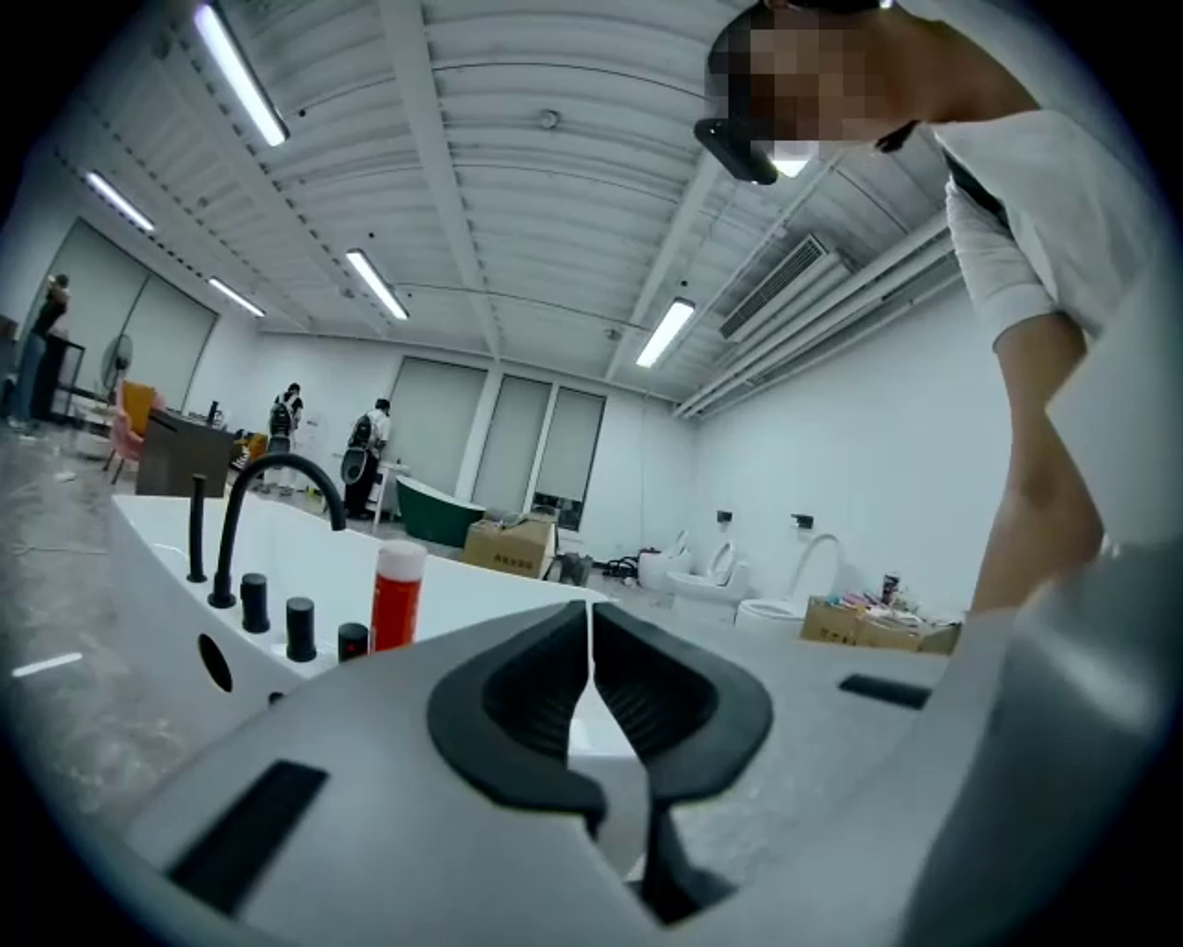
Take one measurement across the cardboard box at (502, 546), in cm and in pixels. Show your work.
Real span ~ 84.2 cm
Edges: (464, 546), (553, 546)
Span in the image = 553 - 464 = 89 px
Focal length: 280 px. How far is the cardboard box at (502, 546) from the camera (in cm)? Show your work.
Depth = focal length * real span / span in the image = 280 * 84.2 / 89 = 264.9 cm
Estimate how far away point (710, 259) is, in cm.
185.4
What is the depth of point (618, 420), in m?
4.340
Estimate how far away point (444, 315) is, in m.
3.317
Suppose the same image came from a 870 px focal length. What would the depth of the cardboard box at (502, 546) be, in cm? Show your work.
Depth = focal length * real span / span in the image = 870 * 84.2 / 89 = 823.1 cm
